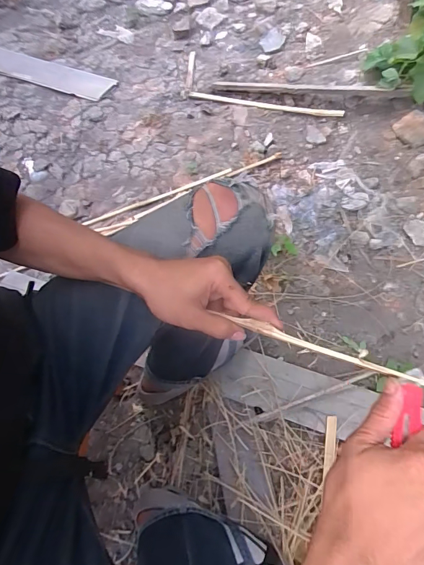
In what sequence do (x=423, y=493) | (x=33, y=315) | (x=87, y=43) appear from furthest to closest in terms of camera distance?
(x=87, y=43) → (x=33, y=315) → (x=423, y=493)

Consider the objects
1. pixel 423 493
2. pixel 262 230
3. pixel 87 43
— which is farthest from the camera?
pixel 87 43

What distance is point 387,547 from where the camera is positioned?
0.268 meters

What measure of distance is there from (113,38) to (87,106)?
362 mm

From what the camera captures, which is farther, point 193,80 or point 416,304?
point 193,80

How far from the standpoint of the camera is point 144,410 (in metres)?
0.803

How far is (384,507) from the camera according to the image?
272 mm

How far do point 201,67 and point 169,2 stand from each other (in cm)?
39.2

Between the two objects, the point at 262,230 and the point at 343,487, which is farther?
the point at 262,230

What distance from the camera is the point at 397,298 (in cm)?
83.2

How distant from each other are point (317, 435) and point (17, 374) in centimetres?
55.5

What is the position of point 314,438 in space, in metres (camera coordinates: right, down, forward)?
(0.206, 0.308, 0.748)

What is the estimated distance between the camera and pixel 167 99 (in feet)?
3.822

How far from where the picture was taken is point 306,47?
45.39 inches

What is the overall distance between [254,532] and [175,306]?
0.523 m

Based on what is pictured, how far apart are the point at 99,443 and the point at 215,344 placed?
0.331 metres

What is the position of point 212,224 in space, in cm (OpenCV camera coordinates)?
(0.1, -6.7, 41.4)

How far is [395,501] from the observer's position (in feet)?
0.891

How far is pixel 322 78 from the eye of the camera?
1101 millimetres

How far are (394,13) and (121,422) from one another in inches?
55.32

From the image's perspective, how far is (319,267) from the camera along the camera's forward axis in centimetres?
88.0

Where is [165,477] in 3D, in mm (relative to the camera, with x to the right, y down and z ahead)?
(-87, 374, 752)

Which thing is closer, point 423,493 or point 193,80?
point 423,493
